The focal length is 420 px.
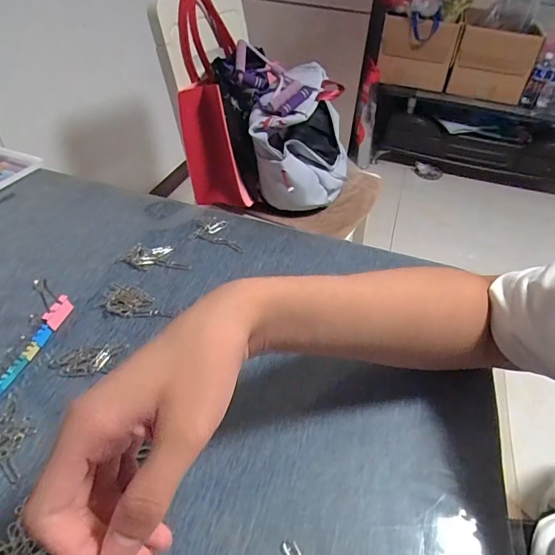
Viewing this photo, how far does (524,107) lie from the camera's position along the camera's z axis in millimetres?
2121

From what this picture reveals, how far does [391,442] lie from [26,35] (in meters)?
1.727

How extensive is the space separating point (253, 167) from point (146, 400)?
37.56 inches

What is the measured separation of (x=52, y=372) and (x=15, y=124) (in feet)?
5.179

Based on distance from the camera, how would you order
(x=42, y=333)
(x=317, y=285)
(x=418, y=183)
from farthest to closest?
(x=418, y=183), (x=42, y=333), (x=317, y=285)

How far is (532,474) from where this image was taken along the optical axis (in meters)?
1.118

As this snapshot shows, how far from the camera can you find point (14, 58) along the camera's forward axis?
57.74 inches

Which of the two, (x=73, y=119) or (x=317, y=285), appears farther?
(x=73, y=119)

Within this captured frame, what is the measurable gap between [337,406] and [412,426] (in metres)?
0.064

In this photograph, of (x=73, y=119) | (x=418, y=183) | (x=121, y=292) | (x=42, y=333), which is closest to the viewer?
(x=42, y=333)

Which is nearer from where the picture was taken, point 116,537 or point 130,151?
point 116,537

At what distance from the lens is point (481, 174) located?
93.85 inches

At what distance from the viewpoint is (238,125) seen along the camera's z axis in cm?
105.7

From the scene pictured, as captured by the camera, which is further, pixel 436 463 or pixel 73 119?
pixel 73 119

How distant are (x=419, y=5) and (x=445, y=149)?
2.510 feet

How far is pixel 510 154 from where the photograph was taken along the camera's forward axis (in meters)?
2.302

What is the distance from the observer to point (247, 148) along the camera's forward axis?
1077 millimetres

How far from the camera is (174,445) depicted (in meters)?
0.209

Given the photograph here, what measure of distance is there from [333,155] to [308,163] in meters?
0.092

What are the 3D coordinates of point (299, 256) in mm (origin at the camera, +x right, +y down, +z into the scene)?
(27, -26, 526)

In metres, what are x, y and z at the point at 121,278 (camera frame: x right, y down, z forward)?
(-0.173, 0.000, 0.481)

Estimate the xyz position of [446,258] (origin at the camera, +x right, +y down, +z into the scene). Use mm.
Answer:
(1056, -123, 2605)

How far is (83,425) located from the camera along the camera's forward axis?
20.9 cm
